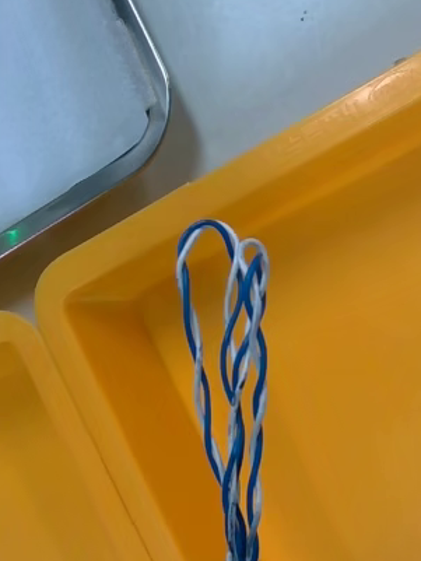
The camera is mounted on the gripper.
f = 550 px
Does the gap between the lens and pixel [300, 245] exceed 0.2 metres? yes
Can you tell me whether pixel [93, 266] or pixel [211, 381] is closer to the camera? pixel [93, 266]
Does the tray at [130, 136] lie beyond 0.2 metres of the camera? yes
